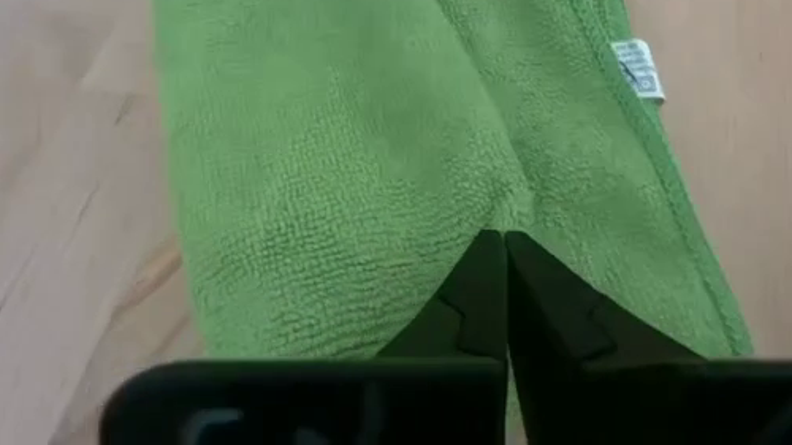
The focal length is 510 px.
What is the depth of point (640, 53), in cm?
15.3
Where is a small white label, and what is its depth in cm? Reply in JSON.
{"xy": [632, 51], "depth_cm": 15.1}
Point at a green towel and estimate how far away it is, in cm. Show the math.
Pixel: (404, 111)
Opposite edges: (164, 116), (655, 114)
Span in the image = √((655 − 164)² + (116 − 114)²) = 491 px
True span ≈ 13.1 cm
Depth = focal length × true span ÷ span in the image = 510 × 13.1 ÷ 491 = 13.6 cm
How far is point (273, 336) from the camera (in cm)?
11.5
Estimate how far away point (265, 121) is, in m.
0.13
